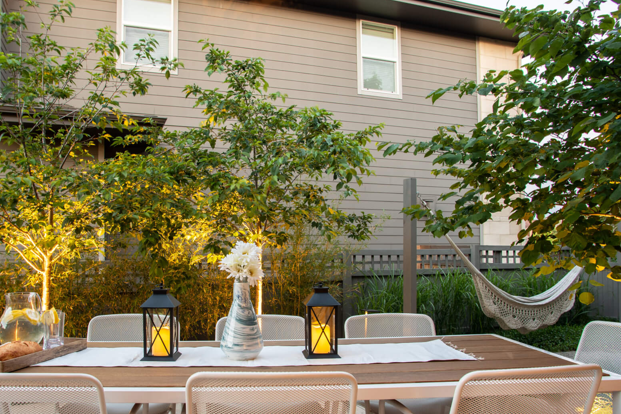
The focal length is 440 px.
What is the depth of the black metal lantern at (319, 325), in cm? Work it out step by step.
Edge pixels: (321, 283), (320, 358)
True size ≈ 30.3 cm
Apparent size = √((321 − 320)² + (358 − 283)²) = 75 px
Distance = focal length × true size / apparent size = 440 × 30.3 / 75 = 177.8 cm
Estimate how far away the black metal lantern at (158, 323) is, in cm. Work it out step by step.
Edge pixels: (161, 286), (160, 360)
True size ≈ 29.5 cm
Apparent size = √((161 − 160)² + (360 − 286)²) = 74 px
Distance = focal length × true size / apparent size = 440 × 29.5 / 74 = 175.4 cm
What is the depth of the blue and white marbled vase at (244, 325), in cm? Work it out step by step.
Edge pixels: (248, 283), (230, 358)
True size ≈ 30.0 cm
Apparent size = √((248 − 230)² + (358 − 283)²) = 77 px
Distance = focal length × true size / apparent size = 440 × 30.0 / 77 = 171.4 cm
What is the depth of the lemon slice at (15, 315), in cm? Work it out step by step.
Edge pixels: (0, 319), (34, 314)
True size ≈ 13.4 cm
Apparent size = √((34 − 0)² + (319 − 314)²) = 34 px
Distance = focal length × true size / apparent size = 440 × 13.4 / 34 = 173.4 cm
